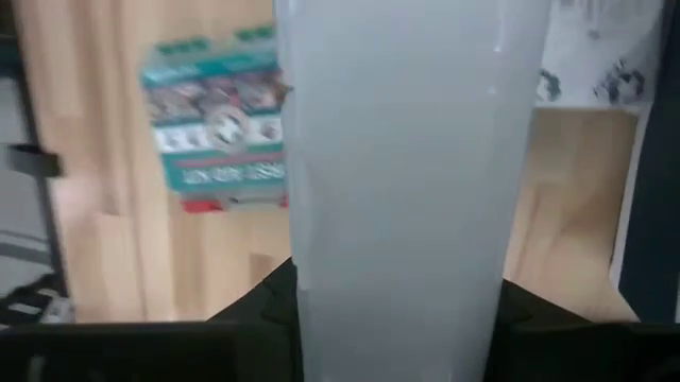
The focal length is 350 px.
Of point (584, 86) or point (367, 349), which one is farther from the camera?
point (584, 86)

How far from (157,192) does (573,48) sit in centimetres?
36.0

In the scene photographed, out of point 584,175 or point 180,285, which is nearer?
point 584,175

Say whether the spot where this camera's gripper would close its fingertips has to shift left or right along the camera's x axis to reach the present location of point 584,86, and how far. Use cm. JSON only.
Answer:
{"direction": "right", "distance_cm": 13.3}

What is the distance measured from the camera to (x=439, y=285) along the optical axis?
0.06 metres

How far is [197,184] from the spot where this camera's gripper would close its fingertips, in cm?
21.2

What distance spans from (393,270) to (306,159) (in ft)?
0.08

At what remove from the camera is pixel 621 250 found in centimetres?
27.4

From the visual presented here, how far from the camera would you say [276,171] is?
0.26 meters

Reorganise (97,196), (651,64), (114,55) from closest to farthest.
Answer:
1. (651,64)
2. (114,55)
3. (97,196)

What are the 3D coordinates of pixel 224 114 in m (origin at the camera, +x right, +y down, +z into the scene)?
(-0.087, -0.059, 0.255)

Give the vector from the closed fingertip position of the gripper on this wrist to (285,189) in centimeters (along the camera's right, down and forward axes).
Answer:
(-5.4, -2.2, 15.6)

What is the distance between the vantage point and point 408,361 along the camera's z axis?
67mm

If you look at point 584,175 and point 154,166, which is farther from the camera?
point 154,166

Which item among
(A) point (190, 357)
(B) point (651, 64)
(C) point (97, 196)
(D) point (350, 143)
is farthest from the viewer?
(C) point (97, 196)

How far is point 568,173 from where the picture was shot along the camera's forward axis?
0.27m

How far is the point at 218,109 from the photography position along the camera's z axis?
25.5cm

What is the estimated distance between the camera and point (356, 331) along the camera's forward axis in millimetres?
66

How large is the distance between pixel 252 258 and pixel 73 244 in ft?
0.71

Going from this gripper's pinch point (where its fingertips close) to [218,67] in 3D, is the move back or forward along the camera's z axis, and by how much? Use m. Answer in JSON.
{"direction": "forward", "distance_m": 0.138}

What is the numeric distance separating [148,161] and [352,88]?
341 millimetres

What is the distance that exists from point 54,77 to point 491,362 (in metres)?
0.43

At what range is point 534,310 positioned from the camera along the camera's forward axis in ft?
0.20

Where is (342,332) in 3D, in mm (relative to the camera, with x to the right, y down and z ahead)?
(0, 27, 66)

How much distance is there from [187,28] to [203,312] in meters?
0.29

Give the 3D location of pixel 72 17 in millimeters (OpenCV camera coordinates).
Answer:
(-243, -160, 308)

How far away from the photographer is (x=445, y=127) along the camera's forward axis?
0.177 ft
